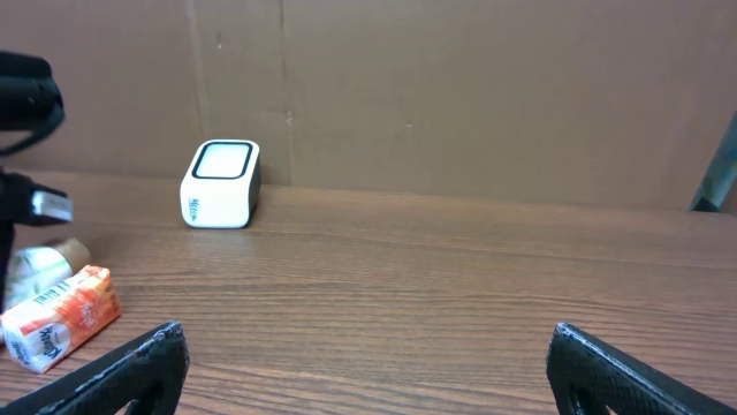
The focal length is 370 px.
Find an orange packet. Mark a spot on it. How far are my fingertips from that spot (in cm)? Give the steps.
Where the fingertips would meet: at (364, 343), depth ~ 9.5 cm
Orange packet: at (58, 318), depth ~ 29.2 cm
Ahead = object depth - fingertip depth = 29.2 - 9.5 = 19.7 cm
Right of the fingertips ~ -24.3 cm
Down from the fingertips ~ 5.4 cm
Distance = sqrt(ahead**2 + right**2 + down**2) = sqrt(19.7**2 + (-24.3)**2 + 5.4**2) = 31.7 cm
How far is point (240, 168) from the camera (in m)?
0.513
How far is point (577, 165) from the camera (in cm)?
60.0
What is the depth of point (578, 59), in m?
0.533
